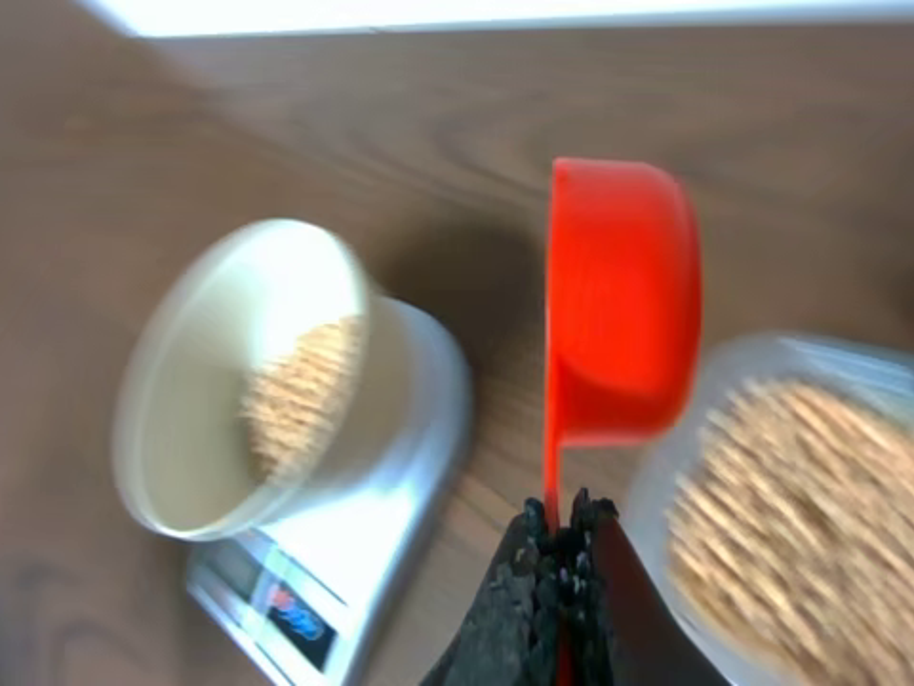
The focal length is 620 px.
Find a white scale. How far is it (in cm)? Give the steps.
Pixel: (292, 582)
Edge pixels: (246, 650), (465, 372)
Span in the image = √((465 − 246)² + (650 − 372)²) = 354 px
Physical span ≈ 20.3 cm
Distance = focal length × physical span / span in the image = 620 × 20.3 / 354 = 35.6 cm
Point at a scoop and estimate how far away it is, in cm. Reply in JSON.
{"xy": [621, 343], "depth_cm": 10.6}
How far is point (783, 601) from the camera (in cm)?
20.2
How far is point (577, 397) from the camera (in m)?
0.11
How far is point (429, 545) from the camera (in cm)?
33.9
